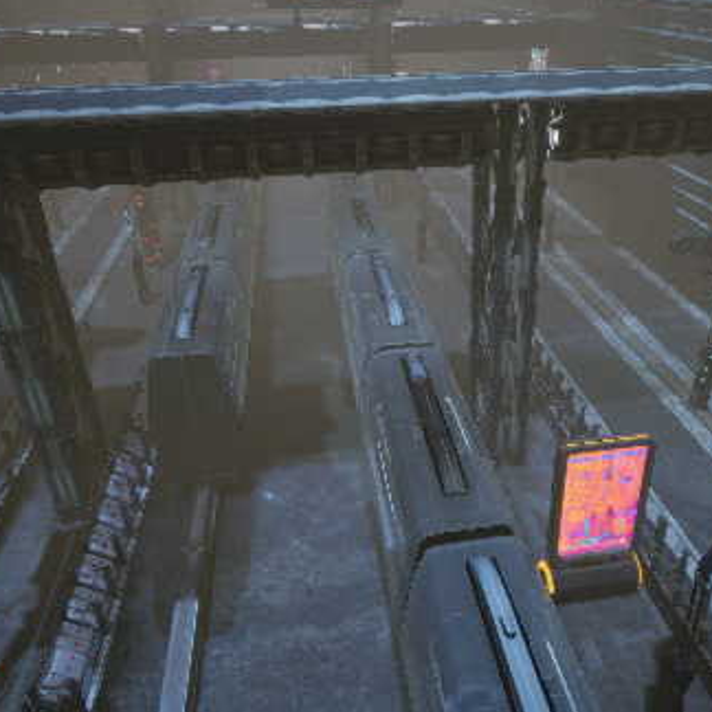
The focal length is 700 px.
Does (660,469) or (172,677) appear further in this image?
(660,469)

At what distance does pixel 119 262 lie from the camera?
4291 centimetres

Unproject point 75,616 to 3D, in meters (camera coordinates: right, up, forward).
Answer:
(-6.94, -6.56, 18.52)

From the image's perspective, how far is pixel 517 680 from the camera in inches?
415

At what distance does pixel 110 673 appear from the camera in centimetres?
1793

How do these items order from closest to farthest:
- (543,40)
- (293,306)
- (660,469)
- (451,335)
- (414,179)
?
(660,469) → (451,335) → (293,306) → (543,40) → (414,179)

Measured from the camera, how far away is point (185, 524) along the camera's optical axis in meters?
23.7

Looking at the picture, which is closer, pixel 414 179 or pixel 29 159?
pixel 29 159

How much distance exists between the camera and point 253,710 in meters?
17.6

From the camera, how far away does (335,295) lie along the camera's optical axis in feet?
130

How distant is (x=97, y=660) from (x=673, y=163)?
1304 inches

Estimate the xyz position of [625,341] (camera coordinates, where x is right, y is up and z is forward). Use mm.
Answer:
(12296, 659, 30746)

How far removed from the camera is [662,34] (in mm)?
34154

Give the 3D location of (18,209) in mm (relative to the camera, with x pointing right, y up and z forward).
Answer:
(-9295, 4096, 20815)

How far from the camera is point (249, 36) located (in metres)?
43.3

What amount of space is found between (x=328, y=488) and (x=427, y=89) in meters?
13.7

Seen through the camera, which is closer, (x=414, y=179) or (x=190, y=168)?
(x=190, y=168)

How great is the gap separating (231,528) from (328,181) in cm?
2589

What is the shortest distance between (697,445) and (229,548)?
53.4 ft

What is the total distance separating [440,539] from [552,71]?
14433mm

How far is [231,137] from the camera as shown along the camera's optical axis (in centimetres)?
1740

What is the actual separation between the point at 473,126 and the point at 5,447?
2000 centimetres

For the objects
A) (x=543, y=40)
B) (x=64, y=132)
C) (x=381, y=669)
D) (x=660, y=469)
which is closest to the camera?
(x=64, y=132)
